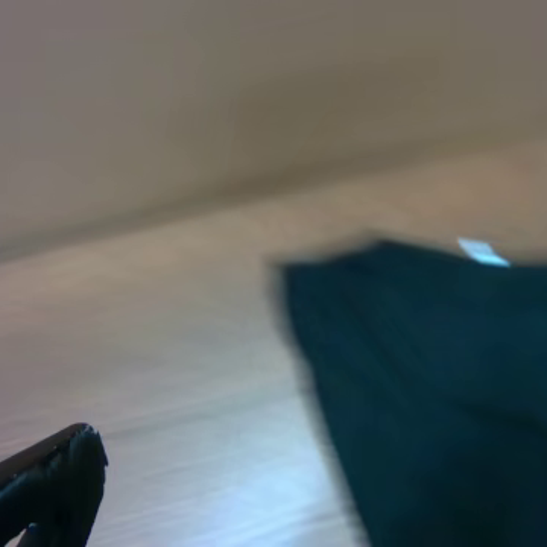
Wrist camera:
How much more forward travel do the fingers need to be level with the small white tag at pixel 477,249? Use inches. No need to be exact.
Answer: The approach-axis offset between the TCP and the small white tag at pixel 477,249 is 12 in.
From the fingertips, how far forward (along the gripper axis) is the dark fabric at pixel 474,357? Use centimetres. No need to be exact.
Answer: The forward offset of the dark fabric at pixel 474,357 from the gripper's fingertips along the gripper's pointing direction is 23 cm.
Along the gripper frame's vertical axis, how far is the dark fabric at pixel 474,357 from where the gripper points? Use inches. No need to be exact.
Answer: The gripper's vertical error to the dark fabric at pixel 474,357, expressed in its own frame, is 5 in down.
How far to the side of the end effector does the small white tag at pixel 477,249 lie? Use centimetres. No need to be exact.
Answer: To line the gripper up with the small white tag at pixel 477,249, it needs to move 12 cm to the right.
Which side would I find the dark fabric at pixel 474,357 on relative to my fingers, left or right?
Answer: Aligning the TCP with the dark fabric at pixel 474,357 requires a shift to the right.
